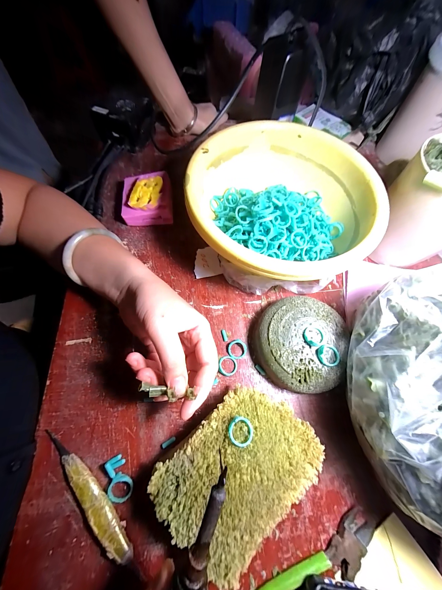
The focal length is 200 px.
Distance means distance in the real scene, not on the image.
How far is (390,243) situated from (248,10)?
2.474 feet

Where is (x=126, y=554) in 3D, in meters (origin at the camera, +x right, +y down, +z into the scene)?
(-0.078, 0.215, 0.170)

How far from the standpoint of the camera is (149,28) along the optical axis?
0.291 m

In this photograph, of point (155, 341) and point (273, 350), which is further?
point (273, 350)

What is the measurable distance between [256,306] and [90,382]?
0.213 meters

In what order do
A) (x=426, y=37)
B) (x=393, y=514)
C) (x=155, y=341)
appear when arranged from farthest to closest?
(x=426, y=37) > (x=393, y=514) > (x=155, y=341)

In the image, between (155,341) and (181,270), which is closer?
(155,341)

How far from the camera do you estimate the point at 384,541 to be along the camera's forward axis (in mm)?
183

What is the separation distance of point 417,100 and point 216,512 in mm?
553

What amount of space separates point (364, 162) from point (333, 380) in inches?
10.34

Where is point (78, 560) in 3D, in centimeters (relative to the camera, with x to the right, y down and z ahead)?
(-12.1, 22.5, 17.3)

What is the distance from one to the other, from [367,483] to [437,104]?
0.494 meters

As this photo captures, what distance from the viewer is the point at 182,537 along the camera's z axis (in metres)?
0.155

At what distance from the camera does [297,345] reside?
0.217 meters

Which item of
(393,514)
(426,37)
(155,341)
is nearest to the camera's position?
(155,341)

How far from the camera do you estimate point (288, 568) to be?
0.576 feet

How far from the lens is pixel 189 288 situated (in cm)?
27.7

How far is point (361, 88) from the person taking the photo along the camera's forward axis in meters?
0.344

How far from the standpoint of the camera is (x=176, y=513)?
0.530 ft

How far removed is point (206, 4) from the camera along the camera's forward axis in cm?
54.4

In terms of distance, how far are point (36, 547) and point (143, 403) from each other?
0.441ft

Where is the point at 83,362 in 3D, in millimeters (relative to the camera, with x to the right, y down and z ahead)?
(-157, 78, 234)

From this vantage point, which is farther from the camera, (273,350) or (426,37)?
(426,37)
